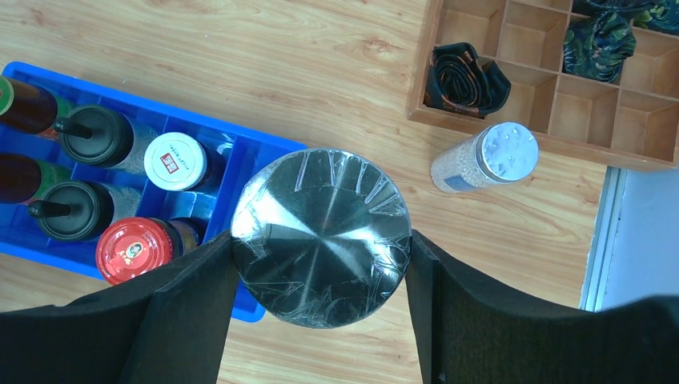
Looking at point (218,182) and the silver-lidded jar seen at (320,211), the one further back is point (218,182).
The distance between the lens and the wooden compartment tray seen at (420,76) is 44.4 cm.
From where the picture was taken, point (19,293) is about 43.3 cm away.
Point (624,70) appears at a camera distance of 44.4 cm.
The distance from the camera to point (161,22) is 46.9 cm.
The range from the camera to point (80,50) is 46.1 cm.
